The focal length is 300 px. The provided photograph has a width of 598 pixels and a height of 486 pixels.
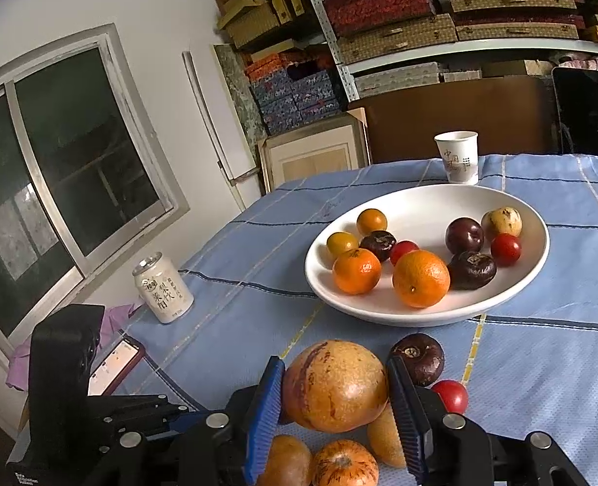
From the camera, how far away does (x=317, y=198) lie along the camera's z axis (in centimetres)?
61.3

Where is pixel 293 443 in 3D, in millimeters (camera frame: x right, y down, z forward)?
(-6, 115, 146)

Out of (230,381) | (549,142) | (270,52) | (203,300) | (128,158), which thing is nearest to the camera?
(230,381)

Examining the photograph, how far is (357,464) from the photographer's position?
0.128 meters

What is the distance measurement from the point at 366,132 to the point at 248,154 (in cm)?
71.4

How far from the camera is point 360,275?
265 millimetres

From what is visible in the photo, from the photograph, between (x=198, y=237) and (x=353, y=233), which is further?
(x=198, y=237)

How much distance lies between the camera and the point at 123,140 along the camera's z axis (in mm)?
1255

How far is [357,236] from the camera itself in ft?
1.233

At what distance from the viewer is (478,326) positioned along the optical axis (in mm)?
201

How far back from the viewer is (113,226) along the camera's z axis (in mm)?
1247

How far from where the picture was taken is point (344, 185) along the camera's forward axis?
2.058ft

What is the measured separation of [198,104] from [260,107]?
1.308 ft

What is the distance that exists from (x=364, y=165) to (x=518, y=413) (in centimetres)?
130.9

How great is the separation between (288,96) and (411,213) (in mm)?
1445

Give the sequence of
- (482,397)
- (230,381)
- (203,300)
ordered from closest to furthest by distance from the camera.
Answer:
(482,397), (230,381), (203,300)

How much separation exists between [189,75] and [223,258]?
4.478ft

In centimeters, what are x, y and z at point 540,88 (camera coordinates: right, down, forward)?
(89.9, -67.0, 78.1)

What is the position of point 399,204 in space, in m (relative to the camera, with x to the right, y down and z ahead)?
(0.134, -0.054, 0.389)

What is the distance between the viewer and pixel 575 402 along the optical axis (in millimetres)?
108

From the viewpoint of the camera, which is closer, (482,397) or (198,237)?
(482,397)

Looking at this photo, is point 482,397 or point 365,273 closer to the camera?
point 482,397
